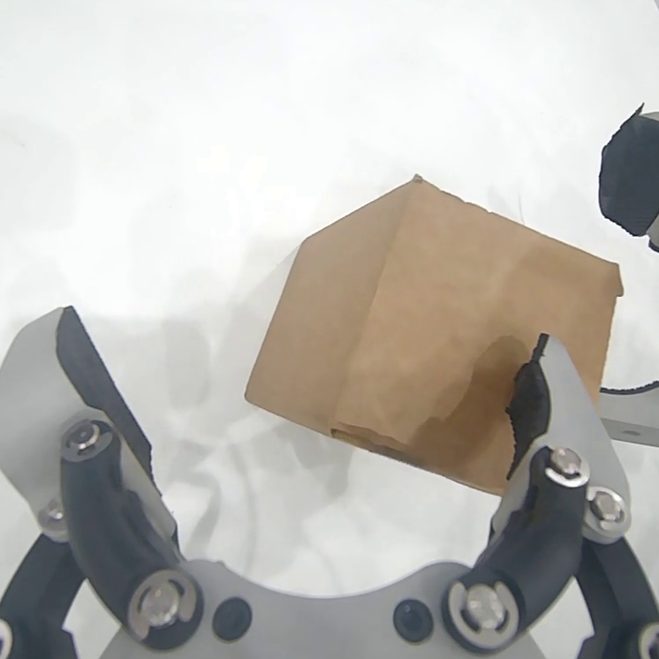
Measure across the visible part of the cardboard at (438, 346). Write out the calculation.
Physical size ≈ 7.7 cm
Edge pixels: (396, 457), (489, 213)
Size in the image = √((489 - 396)² + (457 - 213)²) = 261 px
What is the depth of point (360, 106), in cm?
22.1
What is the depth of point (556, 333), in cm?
12.6
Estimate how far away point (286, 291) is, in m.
0.187
